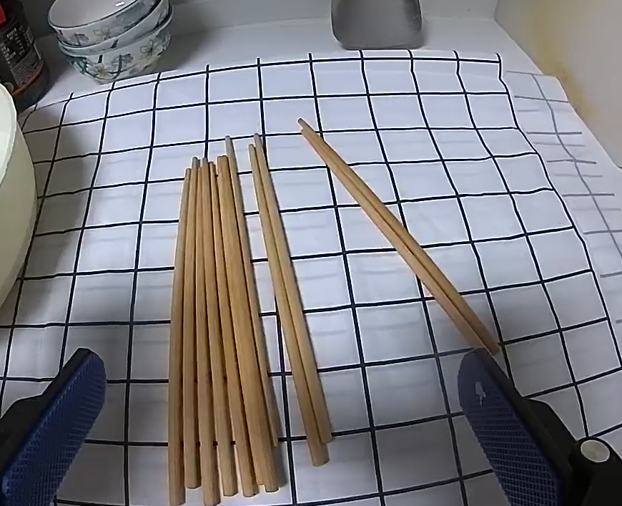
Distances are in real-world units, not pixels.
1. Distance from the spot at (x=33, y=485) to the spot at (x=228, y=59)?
Around 42.4 cm.
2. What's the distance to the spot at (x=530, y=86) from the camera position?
Around 38.1 cm.
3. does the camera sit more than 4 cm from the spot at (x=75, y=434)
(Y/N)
Y.
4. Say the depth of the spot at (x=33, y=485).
Around 6.5 cm.
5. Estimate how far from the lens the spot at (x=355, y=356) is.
Around 25.6 cm.
